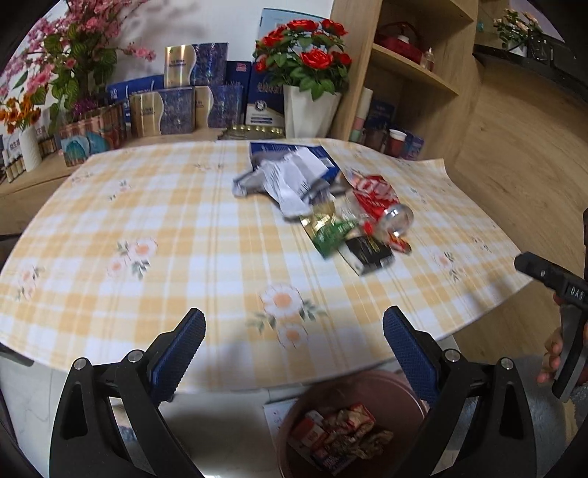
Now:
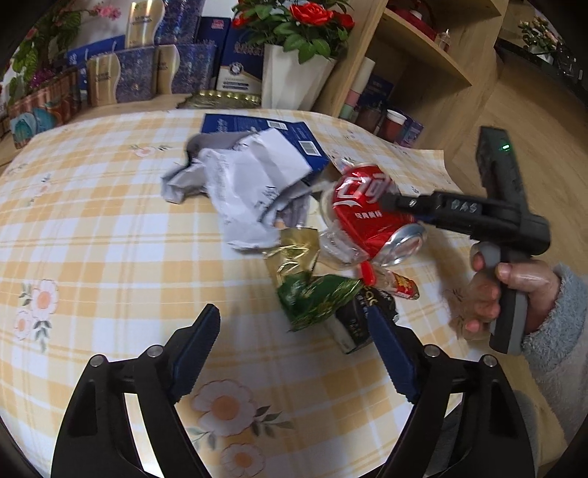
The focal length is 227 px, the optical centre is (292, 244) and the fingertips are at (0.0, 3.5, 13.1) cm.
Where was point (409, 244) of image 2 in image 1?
[401, 217]
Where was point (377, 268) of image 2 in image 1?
[375, 226]
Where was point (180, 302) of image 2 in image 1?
[252, 246]
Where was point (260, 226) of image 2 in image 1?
[302, 202]
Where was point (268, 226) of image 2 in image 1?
[306, 203]
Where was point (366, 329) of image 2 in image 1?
[370, 258]
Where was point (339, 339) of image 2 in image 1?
[353, 264]
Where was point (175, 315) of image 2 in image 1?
[250, 252]
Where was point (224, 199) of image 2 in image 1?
[279, 188]
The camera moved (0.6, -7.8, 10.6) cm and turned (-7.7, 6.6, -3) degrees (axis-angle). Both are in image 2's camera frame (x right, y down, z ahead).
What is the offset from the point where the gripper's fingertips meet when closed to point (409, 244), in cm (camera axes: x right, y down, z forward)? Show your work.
Same point in image 1: (401, 217)
Lens distortion: too large to triangulate
Estimated depth ≈ 18.4 cm
Right of the camera ≈ 10.4 cm
Down from the camera ≈ 0.0 cm
From the fingertips = (right, down, depth) - fingertips = (10.4, 0.0, 18.4) - (0.0, 3.5, 13.1) = (10.4, -3.5, 5.3) cm
Between the fingers? no
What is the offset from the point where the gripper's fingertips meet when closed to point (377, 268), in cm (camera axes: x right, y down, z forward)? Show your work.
Same point in image 1: (375, 226)
Lens distortion: small
Without the rotation = (375, 226) rotated by (7.7, -6.6, 3) degrees = (349, 200)
Shift in y = 200 - 268 = -68 px
Pixels from centre = 200 - 244 = -44 px
Depth = (focal length * move down - pixels from centre * move ahead) / shift = (227 * (-7.8) - (-44) * 10.6) / (-68) = (-1770.6 - (-466.4)) / (-68) = -1304.2 / (-68) = 19.2 cm
Right of the camera ≈ 7.6 cm
Down from the camera ≈ 2.1 cm
From the fingertips = (right, down, depth) - fingertips = (7.6, 2.1, 19.2) - (0.0, 3.5, 13.1) = (7.6, -1.4, 6.1) cm
Between the fingers? no
